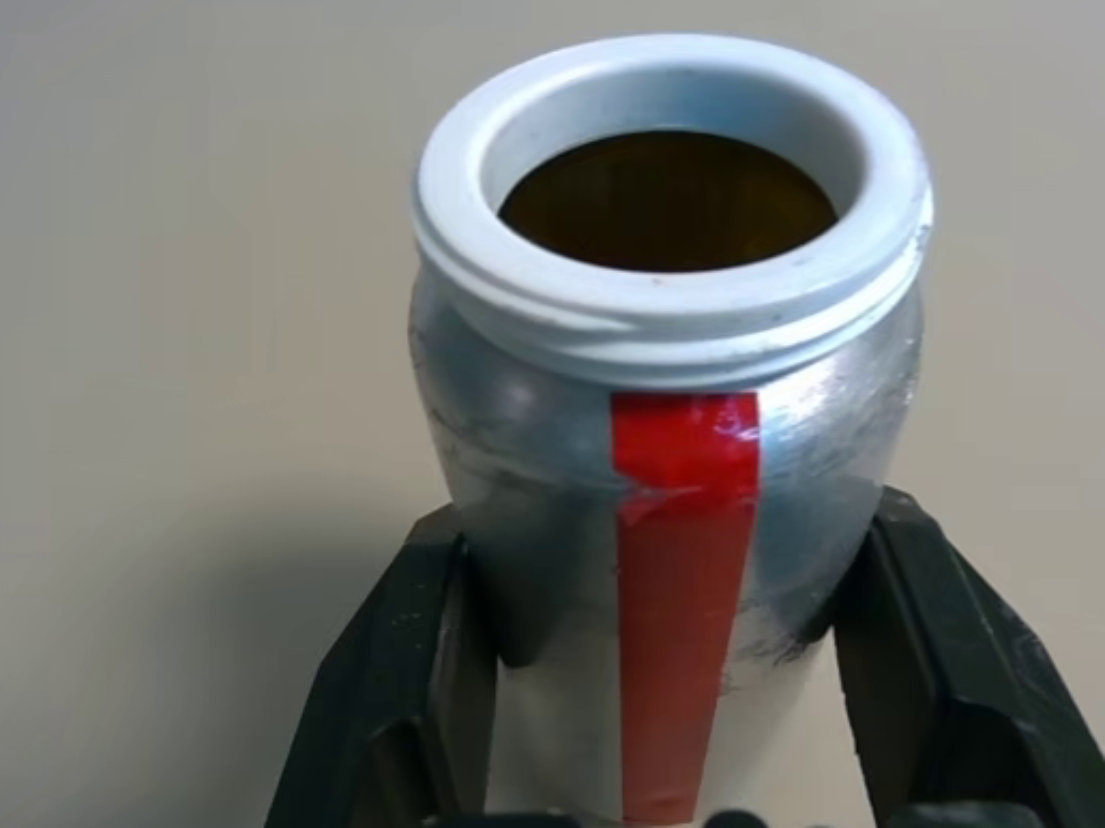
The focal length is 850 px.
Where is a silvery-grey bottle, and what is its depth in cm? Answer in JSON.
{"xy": [672, 228], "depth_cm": 9.7}
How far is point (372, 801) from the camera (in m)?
0.075
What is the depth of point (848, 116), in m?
0.078
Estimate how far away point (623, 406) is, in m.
0.070
